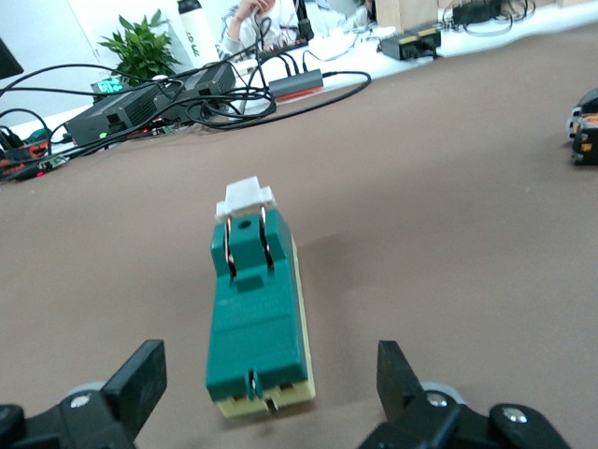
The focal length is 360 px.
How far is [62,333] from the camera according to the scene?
249 millimetres

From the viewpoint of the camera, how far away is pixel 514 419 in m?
0.10

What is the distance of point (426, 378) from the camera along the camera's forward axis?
160mm

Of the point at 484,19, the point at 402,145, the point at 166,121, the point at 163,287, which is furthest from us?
the point at 484,19

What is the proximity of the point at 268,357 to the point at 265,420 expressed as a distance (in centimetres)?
3.2

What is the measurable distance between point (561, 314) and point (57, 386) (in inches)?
10.73

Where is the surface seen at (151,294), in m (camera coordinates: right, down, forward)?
(-0.108, 0.047, 0.261)

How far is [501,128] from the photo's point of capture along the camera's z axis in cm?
33.6

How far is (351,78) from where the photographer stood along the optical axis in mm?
618

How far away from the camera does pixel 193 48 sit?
1083 mm

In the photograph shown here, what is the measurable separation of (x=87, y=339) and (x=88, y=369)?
0.03 metres

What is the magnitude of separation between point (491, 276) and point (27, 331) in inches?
12.33

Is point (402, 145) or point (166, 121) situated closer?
point (402, 145)

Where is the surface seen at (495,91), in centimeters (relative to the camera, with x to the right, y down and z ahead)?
(22.5, -15.9, 41.6)

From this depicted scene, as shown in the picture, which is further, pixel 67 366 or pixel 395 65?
pixel 395 65

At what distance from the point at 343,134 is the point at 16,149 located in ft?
2.20

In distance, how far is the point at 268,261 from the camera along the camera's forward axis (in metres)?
0.21

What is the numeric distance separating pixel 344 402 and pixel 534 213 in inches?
6.72

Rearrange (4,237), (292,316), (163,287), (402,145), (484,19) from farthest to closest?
1. (484,19)
2. (4,237)
3. (402,145)
4. (163,287)
5. (292,316)

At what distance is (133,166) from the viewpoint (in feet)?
1.70

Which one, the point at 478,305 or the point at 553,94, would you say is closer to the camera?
the point at 478,305

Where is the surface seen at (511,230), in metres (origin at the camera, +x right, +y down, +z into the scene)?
(0.130, 0.001, 0.223)

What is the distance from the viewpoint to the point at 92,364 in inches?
8.55
